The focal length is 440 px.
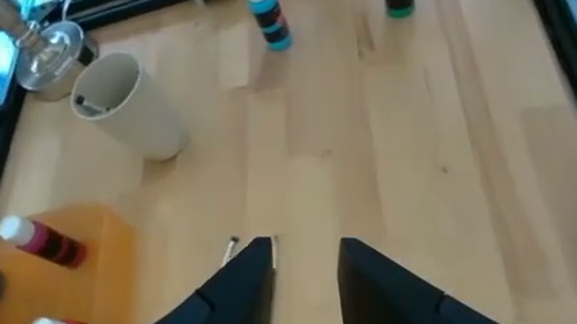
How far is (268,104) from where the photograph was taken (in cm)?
53.5

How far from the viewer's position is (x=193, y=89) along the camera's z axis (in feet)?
1.913

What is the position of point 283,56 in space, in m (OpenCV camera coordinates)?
(-0.007, -0.133, 0.565)

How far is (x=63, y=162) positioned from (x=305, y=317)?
15.85 inches

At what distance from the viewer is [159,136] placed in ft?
1.632

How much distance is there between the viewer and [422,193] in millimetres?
431

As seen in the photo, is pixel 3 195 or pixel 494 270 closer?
pixel 494 270

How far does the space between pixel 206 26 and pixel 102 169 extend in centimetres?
24.9

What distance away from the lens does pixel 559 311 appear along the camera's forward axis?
1.165 ft

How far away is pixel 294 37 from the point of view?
0.574 metres

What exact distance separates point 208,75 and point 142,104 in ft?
0.518

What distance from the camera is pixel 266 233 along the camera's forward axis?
45.6 cm

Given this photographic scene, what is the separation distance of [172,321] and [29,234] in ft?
1.485

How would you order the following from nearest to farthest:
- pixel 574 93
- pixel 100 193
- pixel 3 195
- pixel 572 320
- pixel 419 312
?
pixel 419 312, pixel 572 320, pixel 574 93, pixel 100 193, pixel 3 195

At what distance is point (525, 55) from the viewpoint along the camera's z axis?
471 mm

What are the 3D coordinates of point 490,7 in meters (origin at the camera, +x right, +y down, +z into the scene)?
(0.226, -0.173, 0.512)

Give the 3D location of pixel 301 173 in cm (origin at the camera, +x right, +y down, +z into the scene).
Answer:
(1.3, 1.3, 47.8)

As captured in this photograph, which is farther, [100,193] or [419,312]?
[100,193]

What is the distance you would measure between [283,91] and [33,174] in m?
0.371

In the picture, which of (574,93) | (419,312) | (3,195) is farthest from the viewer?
(3,195)

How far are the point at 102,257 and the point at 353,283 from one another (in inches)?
15.42

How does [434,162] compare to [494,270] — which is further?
[434,162]

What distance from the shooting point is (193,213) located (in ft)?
1.617
